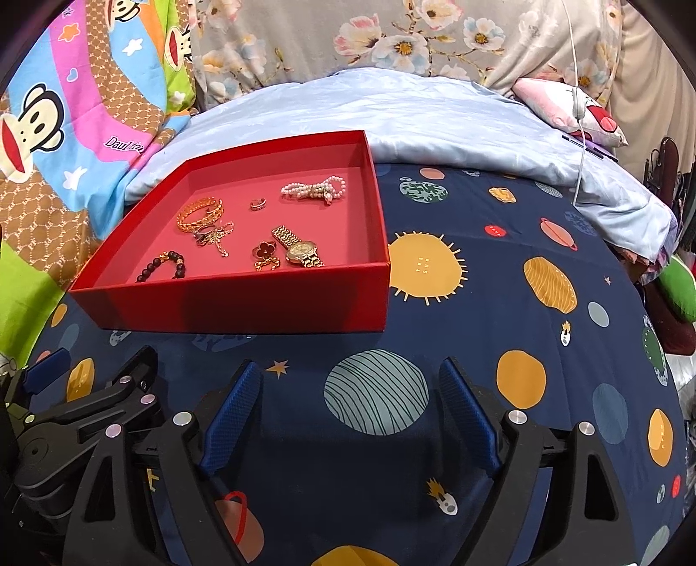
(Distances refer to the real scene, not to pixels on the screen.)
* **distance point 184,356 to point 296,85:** 40.7 inches
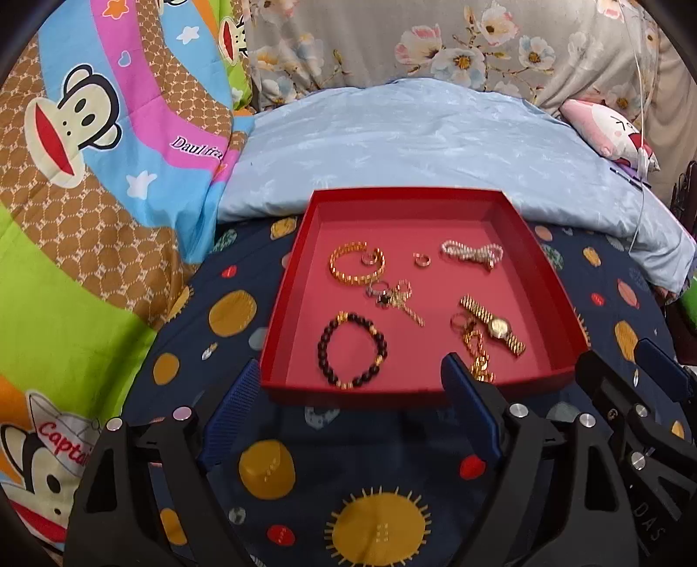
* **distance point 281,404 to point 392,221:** 9.8 inches
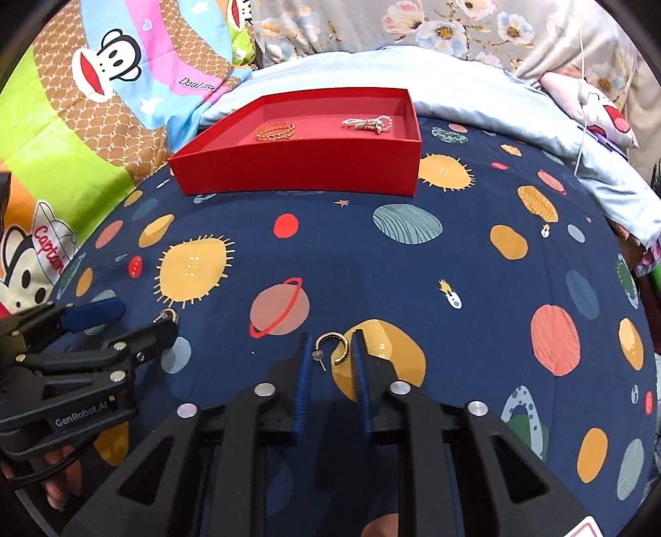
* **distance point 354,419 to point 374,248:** 4.1 inches
